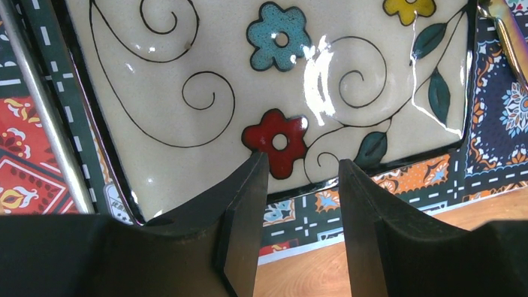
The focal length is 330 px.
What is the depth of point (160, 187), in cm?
17.1
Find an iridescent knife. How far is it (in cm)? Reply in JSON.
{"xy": [493, 6], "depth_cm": 21.0}
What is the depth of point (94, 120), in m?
0.155
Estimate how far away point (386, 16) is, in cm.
18.4
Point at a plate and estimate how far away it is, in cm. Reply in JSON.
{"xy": [280, 46], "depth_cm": 17.4}
